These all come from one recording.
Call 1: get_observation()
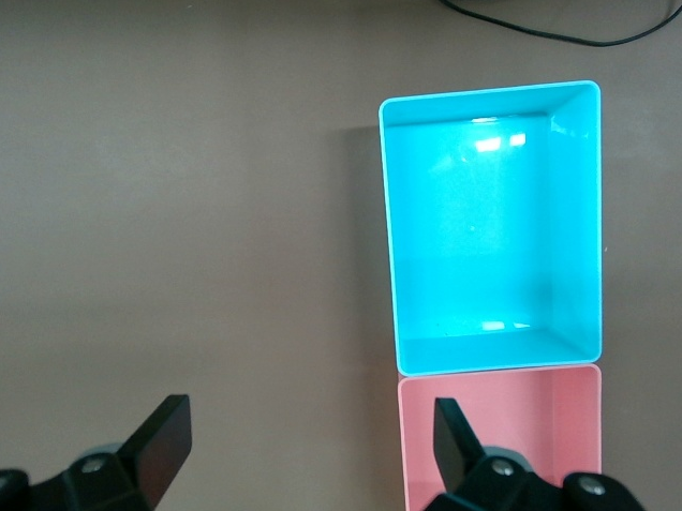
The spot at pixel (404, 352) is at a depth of 54.6 centimeters.
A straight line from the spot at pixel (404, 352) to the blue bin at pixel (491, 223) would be 21.3 centimeters long.
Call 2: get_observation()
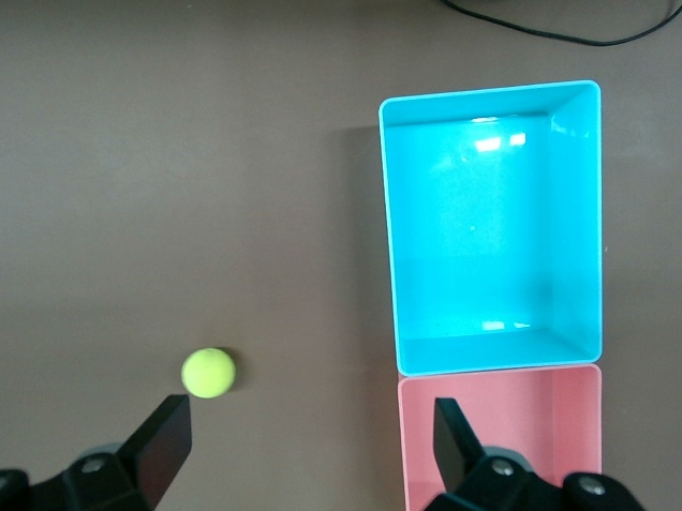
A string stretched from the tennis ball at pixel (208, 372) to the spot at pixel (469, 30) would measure 56.9 centimeters.
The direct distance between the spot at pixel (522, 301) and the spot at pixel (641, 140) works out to 26.4 centimeters.
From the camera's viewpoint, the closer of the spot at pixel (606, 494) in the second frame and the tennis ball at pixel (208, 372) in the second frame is the spot at pixel (606, 494) in the second frame.
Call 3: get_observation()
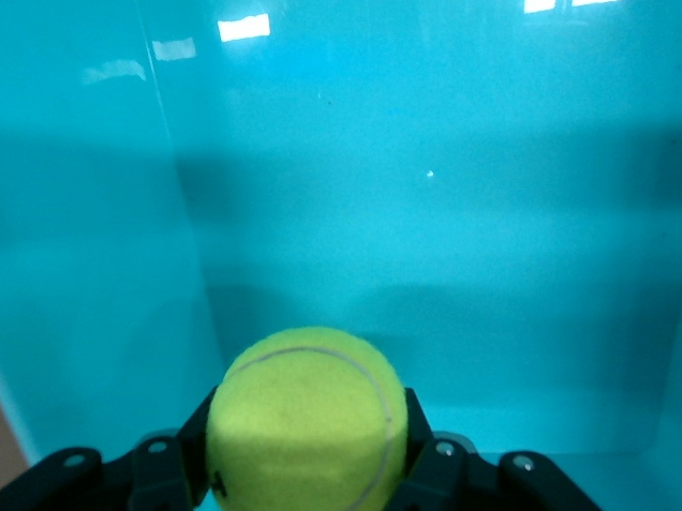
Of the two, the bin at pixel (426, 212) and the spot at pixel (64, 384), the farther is the bin at pixel (426, 212).
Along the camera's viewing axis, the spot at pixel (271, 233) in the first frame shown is 57.7 centimeters out.
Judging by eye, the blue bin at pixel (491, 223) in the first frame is 56.7 centimeters from the camera.
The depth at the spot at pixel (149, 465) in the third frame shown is 10.5 centimeters.
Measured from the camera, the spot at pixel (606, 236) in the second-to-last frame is 56.2 centimeters away.
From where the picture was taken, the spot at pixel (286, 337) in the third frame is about 13.0 centimeters away.
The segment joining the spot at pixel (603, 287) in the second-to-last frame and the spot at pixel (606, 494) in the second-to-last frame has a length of 56.8 centimeters.
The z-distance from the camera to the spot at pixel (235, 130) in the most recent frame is 18.1 centimeters.
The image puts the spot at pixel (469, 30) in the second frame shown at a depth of 53.5 centimeters.
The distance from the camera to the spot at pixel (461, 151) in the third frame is 17.4 centimeters.
